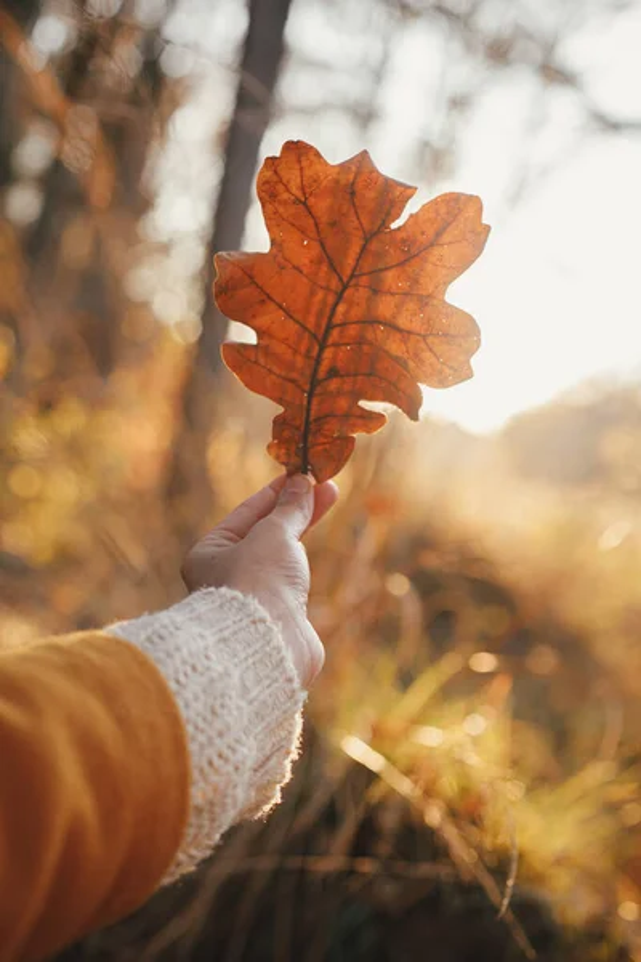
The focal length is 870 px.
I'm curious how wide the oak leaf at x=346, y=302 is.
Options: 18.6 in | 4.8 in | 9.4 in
4.8 in
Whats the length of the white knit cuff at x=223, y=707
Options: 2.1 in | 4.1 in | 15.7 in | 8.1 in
4.1 in
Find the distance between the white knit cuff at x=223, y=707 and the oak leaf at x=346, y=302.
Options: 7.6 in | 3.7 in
7.6 in
